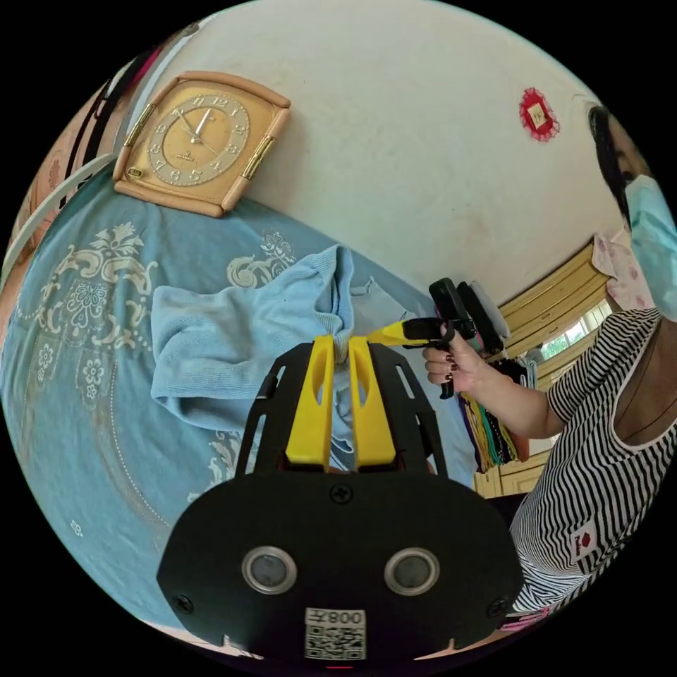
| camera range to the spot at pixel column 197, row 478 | 7.4 in |
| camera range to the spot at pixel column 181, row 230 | 12.4 in |
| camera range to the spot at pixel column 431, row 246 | 34.4 in |
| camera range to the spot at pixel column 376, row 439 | 2.7 in |
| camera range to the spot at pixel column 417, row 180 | 22.0 in |
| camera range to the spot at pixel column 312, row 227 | 27.6 in |
